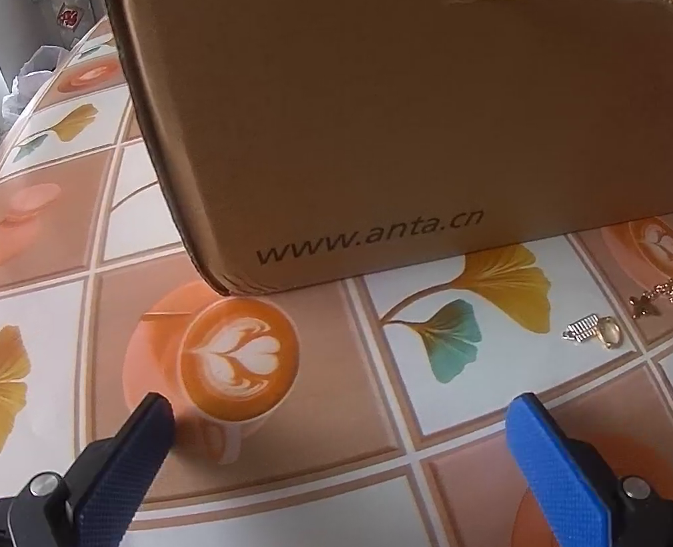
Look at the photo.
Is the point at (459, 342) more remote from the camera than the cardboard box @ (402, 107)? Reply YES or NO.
YES
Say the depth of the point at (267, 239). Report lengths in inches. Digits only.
4.6
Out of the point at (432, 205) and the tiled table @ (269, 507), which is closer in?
tiled table @ (269, 507)
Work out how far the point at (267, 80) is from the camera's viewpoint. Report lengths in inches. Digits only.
3.1
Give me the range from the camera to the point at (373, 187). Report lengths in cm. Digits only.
11.2
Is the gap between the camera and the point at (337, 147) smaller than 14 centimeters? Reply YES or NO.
YES
